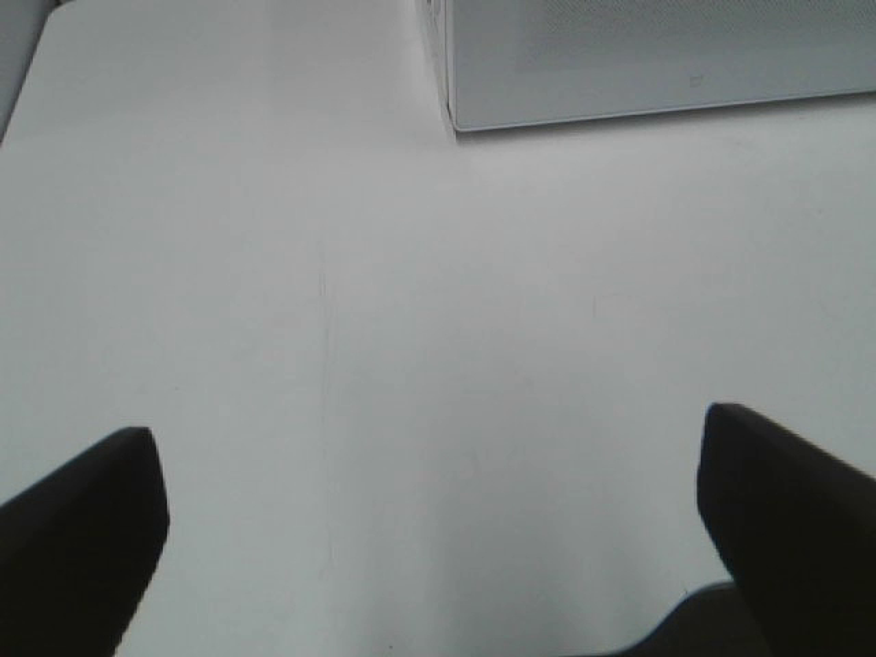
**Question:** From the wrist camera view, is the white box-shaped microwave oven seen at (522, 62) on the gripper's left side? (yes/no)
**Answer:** No.

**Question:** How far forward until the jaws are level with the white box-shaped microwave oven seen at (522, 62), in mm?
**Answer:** Something like 379 millimetres.

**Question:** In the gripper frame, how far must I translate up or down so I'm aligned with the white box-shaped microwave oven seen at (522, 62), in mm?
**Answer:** Nudge it 59 millimetres up.

